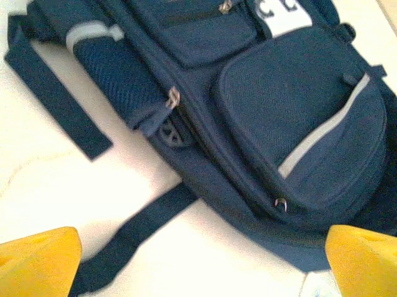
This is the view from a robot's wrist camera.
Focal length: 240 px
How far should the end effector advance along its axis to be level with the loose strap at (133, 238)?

Approximately 0.080 m.

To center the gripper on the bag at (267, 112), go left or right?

Right.

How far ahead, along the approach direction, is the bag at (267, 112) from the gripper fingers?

Approximately 0.142 m.

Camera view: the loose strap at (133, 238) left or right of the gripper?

Left.

